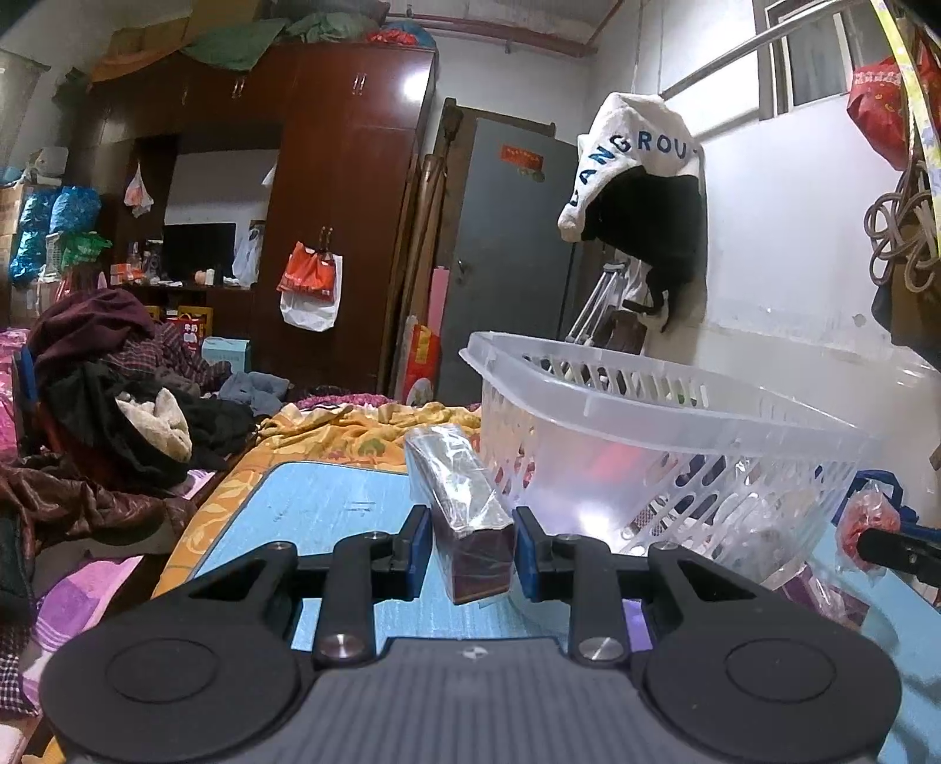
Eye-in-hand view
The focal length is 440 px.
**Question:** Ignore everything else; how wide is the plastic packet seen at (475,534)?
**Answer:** ~2.4 cm

